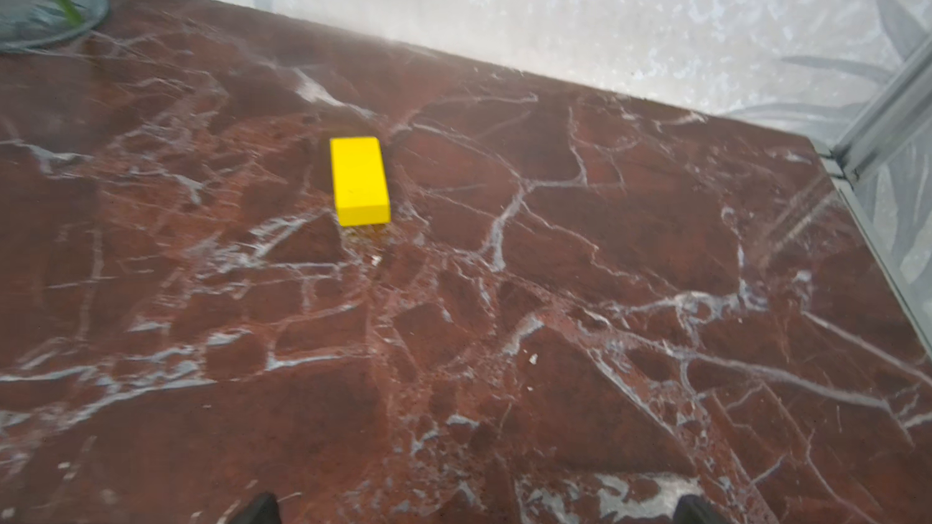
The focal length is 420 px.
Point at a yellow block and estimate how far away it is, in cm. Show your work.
Location: (361, 189)
Edge pixels: (333, 183), (384, 178)
Size in the image = sqrt((384 - 333)^2 + (183 - 178)^2) = 51 px
Actual size: about 3.1 cm
Depth = focal length * actual size / size in the image = 420 * 3.1 / 51 = 25.5 cm
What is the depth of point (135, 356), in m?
0.191
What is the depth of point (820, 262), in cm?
29.8
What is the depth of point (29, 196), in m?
0.233
